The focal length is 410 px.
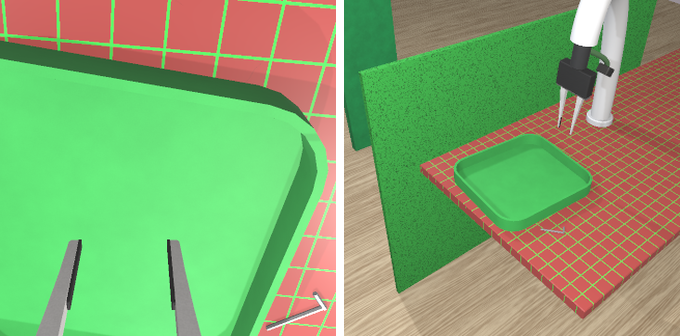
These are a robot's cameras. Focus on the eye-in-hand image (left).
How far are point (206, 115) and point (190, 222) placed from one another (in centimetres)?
9.4

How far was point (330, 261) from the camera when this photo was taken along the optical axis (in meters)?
0.360

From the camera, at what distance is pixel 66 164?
1.020 feet

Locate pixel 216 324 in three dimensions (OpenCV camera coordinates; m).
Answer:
(0.046, 0.150, 0.397)

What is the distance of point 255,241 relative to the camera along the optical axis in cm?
34.6

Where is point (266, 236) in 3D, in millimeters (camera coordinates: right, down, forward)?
(81, 56, 343)

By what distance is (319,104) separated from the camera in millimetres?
290

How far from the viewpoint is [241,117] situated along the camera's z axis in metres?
0.291

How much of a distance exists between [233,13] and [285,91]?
6.4 cm

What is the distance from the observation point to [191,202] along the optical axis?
0.327 m

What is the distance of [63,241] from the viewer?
1.144 feet

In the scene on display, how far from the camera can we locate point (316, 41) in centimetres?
26.9

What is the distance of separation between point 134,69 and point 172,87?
34 millimetres

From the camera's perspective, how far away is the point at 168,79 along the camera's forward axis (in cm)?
25.9

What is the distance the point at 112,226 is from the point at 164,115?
0.109 metres

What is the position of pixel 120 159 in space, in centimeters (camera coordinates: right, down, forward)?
(-3.6, -0.6, 30.9)
